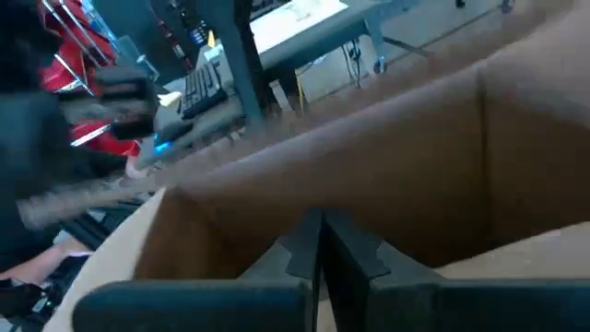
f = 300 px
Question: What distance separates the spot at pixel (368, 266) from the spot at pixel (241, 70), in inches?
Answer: 16.7 inches

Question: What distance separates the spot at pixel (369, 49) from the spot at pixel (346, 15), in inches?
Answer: 74.1 inches

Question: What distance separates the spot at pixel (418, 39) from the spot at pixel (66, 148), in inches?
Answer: 106.7 inches

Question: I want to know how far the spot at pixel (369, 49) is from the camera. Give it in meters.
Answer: 2.457 meters

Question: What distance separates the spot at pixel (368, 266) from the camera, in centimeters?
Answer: 6.3 centimeters

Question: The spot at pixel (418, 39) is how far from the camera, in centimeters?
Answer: 240.7 centimeters

